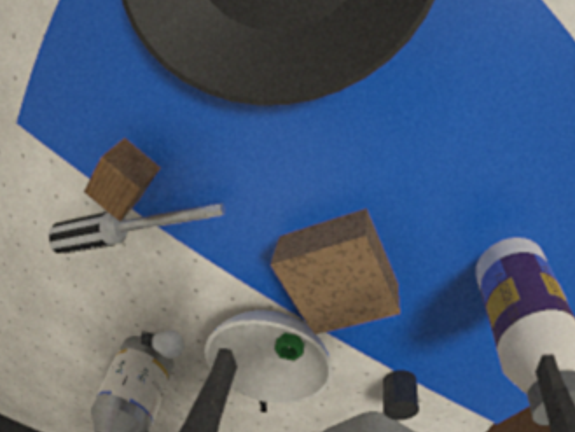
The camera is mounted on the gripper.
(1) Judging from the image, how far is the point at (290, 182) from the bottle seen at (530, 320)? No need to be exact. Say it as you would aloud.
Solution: fifteen centimetres
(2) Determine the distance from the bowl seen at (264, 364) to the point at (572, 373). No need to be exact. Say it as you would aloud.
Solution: twenty-three centimetres
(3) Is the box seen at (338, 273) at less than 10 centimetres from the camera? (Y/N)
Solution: N
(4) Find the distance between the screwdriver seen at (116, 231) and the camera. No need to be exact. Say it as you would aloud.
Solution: twenty-six centimetres
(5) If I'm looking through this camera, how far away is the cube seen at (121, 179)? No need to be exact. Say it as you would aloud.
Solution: twenty-three centimetres
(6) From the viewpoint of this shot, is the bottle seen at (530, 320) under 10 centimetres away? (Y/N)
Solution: N
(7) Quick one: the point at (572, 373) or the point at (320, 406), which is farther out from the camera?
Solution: the point at (320, 406)
